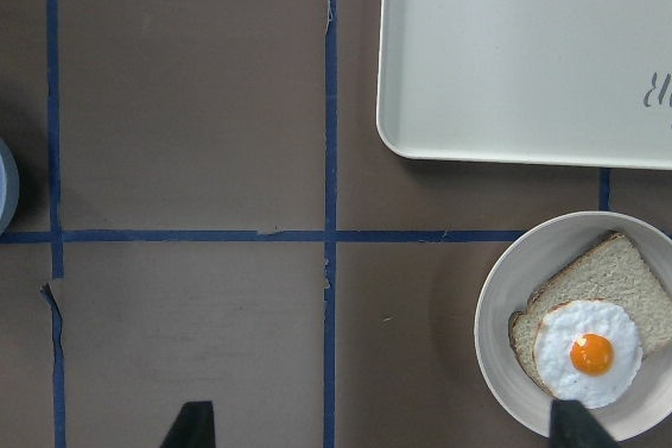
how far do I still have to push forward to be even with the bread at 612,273 304 mm
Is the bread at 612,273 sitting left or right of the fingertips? right
